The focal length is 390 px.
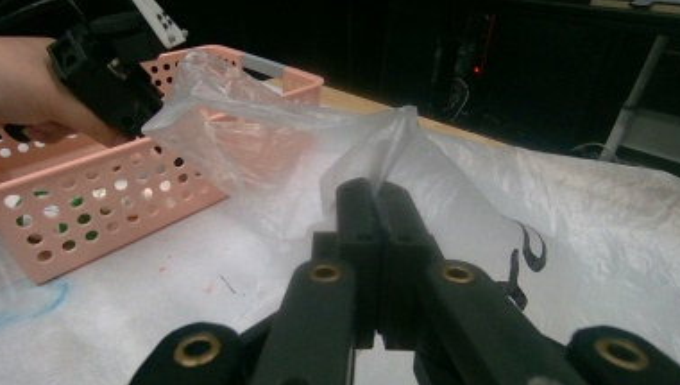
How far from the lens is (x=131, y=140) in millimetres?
308

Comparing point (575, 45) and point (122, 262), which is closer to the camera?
point (122, 262)

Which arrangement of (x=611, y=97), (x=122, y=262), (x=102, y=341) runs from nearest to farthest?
(x=102, y=341) → (x=122, y=262) → (x=611, y=97)

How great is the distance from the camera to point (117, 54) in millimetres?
294

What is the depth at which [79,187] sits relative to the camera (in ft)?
0.828

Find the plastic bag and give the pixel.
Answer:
(255, 135)

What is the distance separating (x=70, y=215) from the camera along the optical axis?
0.841ft

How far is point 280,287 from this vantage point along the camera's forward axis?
0.262m

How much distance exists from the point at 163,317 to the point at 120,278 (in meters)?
0.055

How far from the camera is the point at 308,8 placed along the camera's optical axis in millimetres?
1475

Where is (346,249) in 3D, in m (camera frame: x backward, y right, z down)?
(-0.079, 0.001, 0.012)

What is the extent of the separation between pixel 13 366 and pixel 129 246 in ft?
0.338

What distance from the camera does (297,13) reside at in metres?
1.490

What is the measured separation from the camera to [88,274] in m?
0.272

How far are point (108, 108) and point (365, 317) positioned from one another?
0.958 feet

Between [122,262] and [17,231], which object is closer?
[17,231]

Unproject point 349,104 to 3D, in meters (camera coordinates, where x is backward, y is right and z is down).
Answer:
(-0.589, 0.015, -0.132)

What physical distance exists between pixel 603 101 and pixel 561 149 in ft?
0.847
